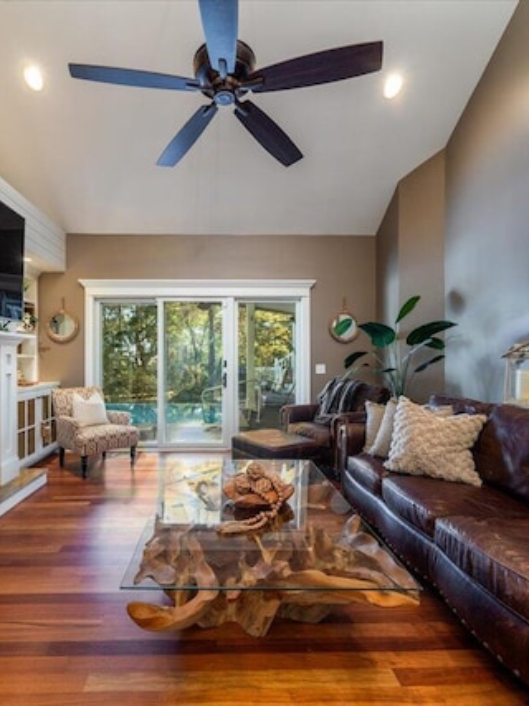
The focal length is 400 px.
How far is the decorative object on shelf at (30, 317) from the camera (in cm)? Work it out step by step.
Endpoints: (30, 301), (28, 332)
True size ≈ 37.6 cm
Apparent size = √((30 − 28)² + (332 − 301)²) = 31 px
Depth = focal length × true size ÷ apparent size = 400 × 37.6 ÷ 31 = 485.2 cm
